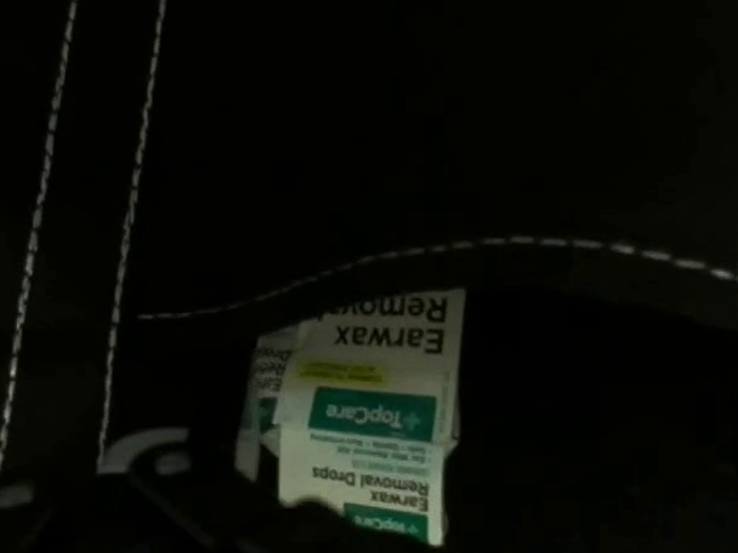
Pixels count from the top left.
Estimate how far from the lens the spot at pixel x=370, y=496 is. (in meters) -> about 0.227 m
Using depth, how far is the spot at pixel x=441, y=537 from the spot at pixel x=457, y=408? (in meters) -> about 0.032 m
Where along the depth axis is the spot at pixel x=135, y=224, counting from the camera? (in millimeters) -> about 256 mm
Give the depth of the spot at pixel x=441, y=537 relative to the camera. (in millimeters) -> about 221 mm
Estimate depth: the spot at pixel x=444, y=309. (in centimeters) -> about 23.1 cm
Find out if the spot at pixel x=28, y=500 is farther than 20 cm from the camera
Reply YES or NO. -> NO
